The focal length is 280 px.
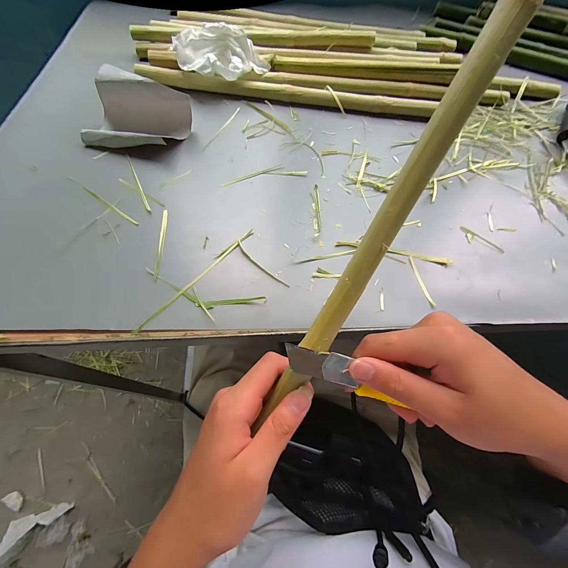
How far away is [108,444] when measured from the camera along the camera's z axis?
88.7 centimetres

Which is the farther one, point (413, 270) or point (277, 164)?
point (277, 164)

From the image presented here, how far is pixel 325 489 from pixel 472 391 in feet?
0.861

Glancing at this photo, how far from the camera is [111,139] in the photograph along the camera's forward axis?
34.7cm

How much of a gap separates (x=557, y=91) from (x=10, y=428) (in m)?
1.554

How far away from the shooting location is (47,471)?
0.847 metres

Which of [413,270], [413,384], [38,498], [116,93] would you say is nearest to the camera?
[413,384]

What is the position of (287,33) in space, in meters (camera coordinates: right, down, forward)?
(0.005, -0.404, 0.454)

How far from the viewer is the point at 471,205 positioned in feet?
1.095

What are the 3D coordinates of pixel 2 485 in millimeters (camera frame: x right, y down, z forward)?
(-820, 588, 820)

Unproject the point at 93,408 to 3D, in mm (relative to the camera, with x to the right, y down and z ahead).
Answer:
(-626, 409, 927)

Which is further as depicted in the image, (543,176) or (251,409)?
(543,176)

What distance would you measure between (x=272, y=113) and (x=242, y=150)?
8.1 centimetres

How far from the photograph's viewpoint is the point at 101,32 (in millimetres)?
480

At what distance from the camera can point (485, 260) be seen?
1.002 feet

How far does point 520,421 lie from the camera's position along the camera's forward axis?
169 millimetres

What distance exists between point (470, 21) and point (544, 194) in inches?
16.09

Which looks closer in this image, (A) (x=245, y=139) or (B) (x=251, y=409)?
(B) (x=251, y=409)

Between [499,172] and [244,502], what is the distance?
0.456 metres

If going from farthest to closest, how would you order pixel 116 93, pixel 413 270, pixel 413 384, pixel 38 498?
pixel 38 498
pixel 116 93
pixel 413 270
pixel 413 384

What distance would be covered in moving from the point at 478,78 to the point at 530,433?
0.673 feet

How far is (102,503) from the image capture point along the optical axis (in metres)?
0.819

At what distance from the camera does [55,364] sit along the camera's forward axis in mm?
401
